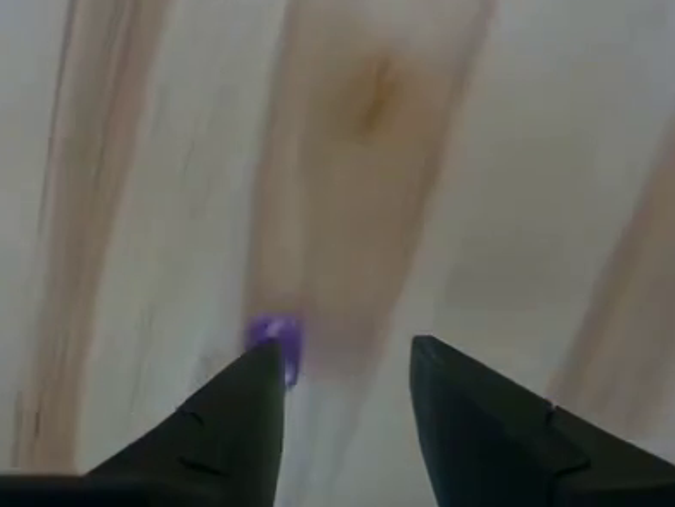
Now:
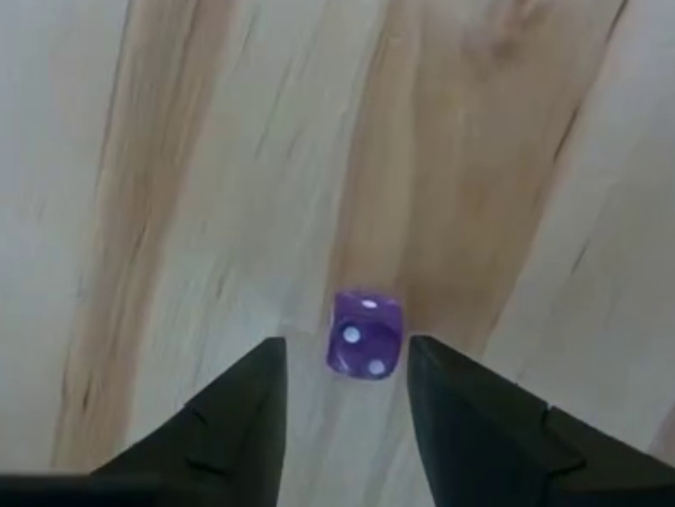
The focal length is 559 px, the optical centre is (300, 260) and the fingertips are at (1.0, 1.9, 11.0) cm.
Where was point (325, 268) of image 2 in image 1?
[240, 300]
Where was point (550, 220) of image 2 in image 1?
[421, 257]
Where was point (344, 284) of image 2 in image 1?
[256, 312]
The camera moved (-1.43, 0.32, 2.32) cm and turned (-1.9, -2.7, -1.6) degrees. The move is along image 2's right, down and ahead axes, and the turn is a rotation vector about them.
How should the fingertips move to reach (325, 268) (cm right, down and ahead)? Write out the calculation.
Same point in image 1: (240, 300)
Lens distortion: small
Without the rotation = (240, 300) rotated by (1.9, 2.7, 1.6) degrees = (266, 280)
Parallax in x = 266 - 325 = -59 px
Pixels from centre = 266 - 300 = -34 px
Depth = (focal length * move right - pixels from centre * move ahead) / parallax = (559 * (-1.43) - (-34) * 2.32) / (-59) = (-799.37 - (-78.88)) / (-59) = -720.49 / (-59) = 12.2 cm
Right of the camera = (x - centre x) * depth / focal length = (325 - 300) * 12.2 / 559 = 0.5 cm
Down from the camera = (y - centre y) * depth / focal length = (268 - 260) * 12.2 / 559 = 0.2 cm
Offset = (right, down, depth) - fingertips = (0.5, 0.2, 12.2) - (1.0, 1.9, 11.0) = (-0.5, -1.7, 1.2) cm
Between the fingers? no
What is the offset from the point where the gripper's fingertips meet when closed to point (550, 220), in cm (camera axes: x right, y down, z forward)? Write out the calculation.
Same point in image 1: (421, 257)
Lens distortion: small
Without the rotation = (421, 257) rotated by (1.9, 2.7, 1.6) degrees = (449, 242)
Parallax in x = 449 - 550 = -101 px
Pixels from centre = 449 - 300 = 149 px
Depth = (focal length * move right - pixels from centre * move ahead) / parallax = (559 * (-1.43) - 149 * 2.32) / (-101) = (-799.37 - 345.68) / (-101) = -1145.05 / (-101) = 11.3 cm
Right of the camera = (x - centre x) * depth / focal length = (550 - 300) * 11.3 / 559 = 5.1 cm
Down from the camera = (y - centre y) * depth / focal length = (220 - 260) * 11.3 / 559 = -0.8 cm
Offset = (right, down, depth) - fingertips = (5.1, -0.8, 11.3) - (1.0, 1.9, 11.0) = (4.1, -2.7, 0.3) cm
Between the fingers? no
